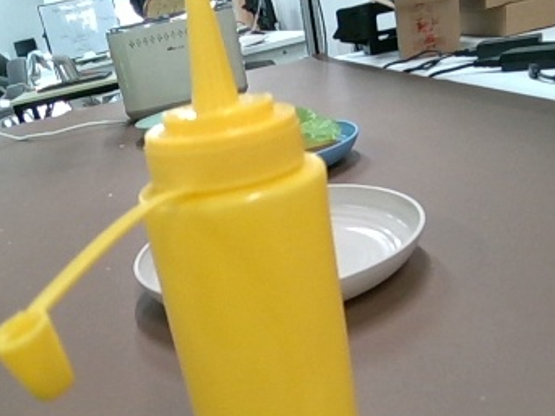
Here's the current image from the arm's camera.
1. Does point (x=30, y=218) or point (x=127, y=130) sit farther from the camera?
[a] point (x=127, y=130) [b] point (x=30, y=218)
a
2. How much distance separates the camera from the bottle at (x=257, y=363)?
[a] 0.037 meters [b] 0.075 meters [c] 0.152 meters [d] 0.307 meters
c
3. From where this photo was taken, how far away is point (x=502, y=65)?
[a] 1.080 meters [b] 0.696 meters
a
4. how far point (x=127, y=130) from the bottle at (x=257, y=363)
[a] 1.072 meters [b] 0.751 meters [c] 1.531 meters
a
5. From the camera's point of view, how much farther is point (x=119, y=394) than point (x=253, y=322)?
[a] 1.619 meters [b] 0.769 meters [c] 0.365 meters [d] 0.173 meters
d
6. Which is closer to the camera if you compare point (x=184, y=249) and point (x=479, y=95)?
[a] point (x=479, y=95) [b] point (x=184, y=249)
b
